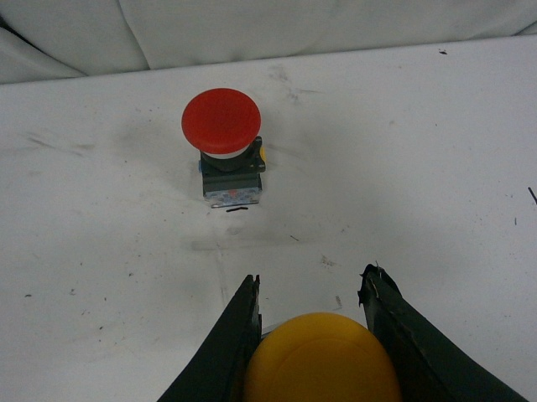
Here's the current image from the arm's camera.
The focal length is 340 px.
[request] Would shifting the yellow button at (320, 356) to the left, in the camera's view, reduce its clearance from the red-capped button at (221, 123)?
[reply] yes
[request] Considering only the red-capped button at (221, 123) and the yellow button at (320, 356), is the red-capped button at (221, 123) in the foreground or the background?
[reply] the background
[request] From the camera's perspective, is 'to the right of the yellow button at (320, 356)' a wrong description of where the red-capped button at (221, 123) is?
[reply] yes
[request] If an ultrasonic sensor beside the lens pinged both, which echo would return last: the yellow button at (320, 356) or the red-capped button at (221, 123)?
[reply] the red-capped button
